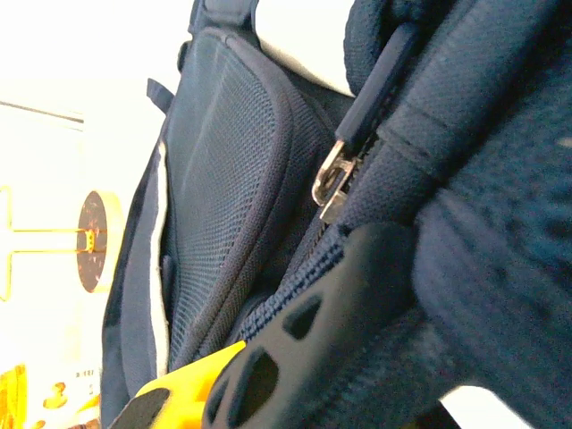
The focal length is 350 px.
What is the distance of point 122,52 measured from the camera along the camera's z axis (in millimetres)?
531

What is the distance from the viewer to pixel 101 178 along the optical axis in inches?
22.28

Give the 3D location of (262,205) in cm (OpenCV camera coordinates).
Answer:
(-0.8, -0.4, 12.1)

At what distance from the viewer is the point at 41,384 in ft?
1.521

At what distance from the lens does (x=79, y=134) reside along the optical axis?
714mm

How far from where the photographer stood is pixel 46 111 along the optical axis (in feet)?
2.193

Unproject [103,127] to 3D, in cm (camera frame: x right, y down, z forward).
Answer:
(-30.2, -14.9, 57.8)

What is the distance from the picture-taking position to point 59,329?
631 millimetres

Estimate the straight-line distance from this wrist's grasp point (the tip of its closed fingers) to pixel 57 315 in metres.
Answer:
0.695

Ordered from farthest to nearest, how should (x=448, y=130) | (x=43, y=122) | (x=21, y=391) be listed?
(x=43, y=122) > (x=21, y=391) > (x=448, y=130)

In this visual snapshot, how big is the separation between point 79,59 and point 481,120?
0.640m

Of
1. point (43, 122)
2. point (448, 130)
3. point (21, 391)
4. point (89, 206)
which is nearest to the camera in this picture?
point (448, 130)

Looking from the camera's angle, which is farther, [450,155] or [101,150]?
[101,150]

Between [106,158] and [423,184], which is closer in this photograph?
[423,184]

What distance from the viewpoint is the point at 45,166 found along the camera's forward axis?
66.9 cm

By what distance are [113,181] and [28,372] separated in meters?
0.278

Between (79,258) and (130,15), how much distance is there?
1.199ft

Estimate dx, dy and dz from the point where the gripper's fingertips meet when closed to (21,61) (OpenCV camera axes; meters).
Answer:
(-0.407, -0.276, 0.442)

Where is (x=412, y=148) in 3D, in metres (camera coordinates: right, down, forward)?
(0.023, -0.012, 0.063)

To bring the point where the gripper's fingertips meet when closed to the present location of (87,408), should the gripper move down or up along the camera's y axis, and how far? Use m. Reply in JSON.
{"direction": "down", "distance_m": 0.241}

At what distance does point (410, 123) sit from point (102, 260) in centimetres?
51.0

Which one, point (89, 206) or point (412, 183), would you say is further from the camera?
point (89, 206)

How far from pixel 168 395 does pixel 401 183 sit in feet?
0.185

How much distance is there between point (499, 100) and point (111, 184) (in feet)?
1.841

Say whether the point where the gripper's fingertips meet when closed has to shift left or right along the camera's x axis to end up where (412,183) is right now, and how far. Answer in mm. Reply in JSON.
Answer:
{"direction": "right", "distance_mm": 22}

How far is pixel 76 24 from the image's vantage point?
467mm

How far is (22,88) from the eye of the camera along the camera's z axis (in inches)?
23.96
